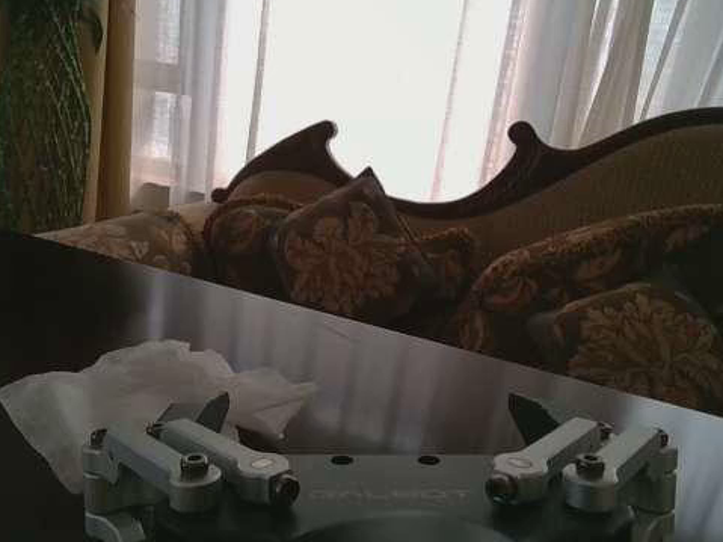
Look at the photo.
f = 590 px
(1) What depth would a depth sensor at the camera report for the point at [667, 344]? Use a full sentence.
Solution: From the viewpoint of this photo, the point at [667, 344] is 113 centimetres away.
(2) is the point at [100, 127] closer than 310 centimetres to the camera
True or false?
Solution: true
(3) What depth would a depth sensor at the camera report for the point at [443, 18]? Use a full sentence.
Solution: From the lens, the point at [443, 18] is about 209 centimetres away.
(4) Given the point at [430, 426] and the point at [196, 110], return the one farther from the camera. Use a full sentence.
Solution: Between the point at [430, 426] and the point at [196, 110], the object deeper in the scene is the point at [196, 110].
(5) How far off is the point at [423, 286] from whoever took this picture? Use a full sentence.
Solution: Judging by eye, the point at [423, 286] is 136 centimetres from the camera.
(6) Where along the depth axis is the point at [364, 403], counting from the camera? Use a full sentence.
Solution: In this image, the depth of the point at [364, 403] is roughly 34 centimetres.
(7) In three-dimensional space, how far apart are the point at [423, 286] and the point at [196, 110]? Use a full sentence.
Solution: The distance from the point at [423, 286] to the point at [196, 110] is 155 centimetres.
